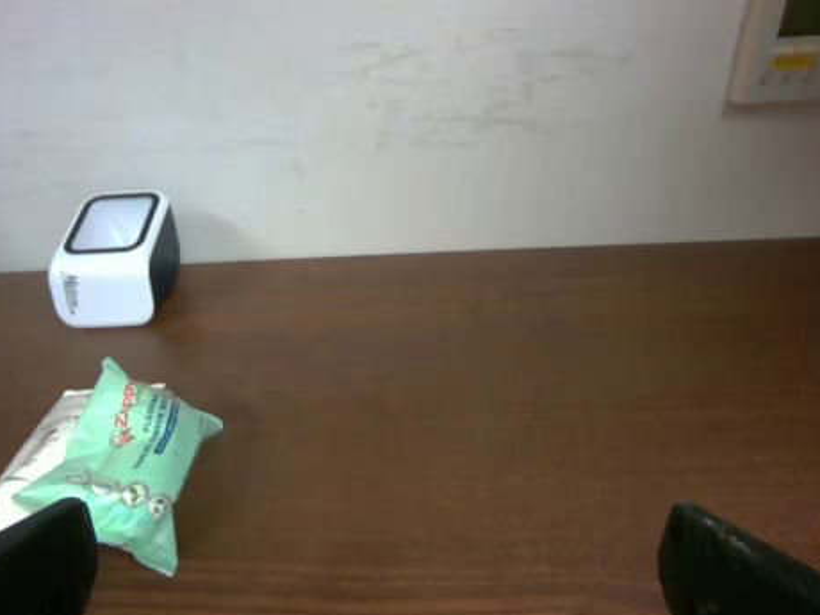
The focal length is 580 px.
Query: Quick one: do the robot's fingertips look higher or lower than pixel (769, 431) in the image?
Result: lower
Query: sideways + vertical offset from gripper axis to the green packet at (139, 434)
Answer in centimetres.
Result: left: 13.0 cm, down: 11.7 cm
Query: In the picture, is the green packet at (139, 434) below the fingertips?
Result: no
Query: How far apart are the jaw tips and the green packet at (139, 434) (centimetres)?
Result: ~25.7 cm
